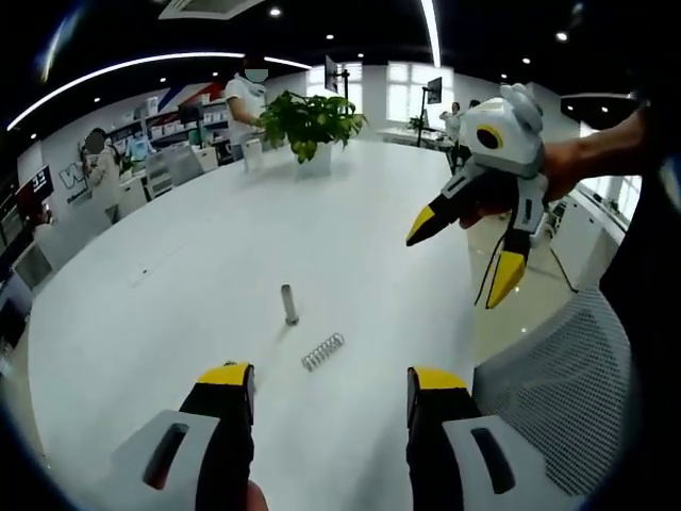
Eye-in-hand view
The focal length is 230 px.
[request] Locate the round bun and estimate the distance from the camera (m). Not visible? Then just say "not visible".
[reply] not visible
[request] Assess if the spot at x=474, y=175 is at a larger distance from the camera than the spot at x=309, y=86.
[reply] No
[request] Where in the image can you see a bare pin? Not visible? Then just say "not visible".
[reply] x=288, y=305
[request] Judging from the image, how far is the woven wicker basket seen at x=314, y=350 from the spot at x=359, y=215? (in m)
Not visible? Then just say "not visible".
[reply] not visible
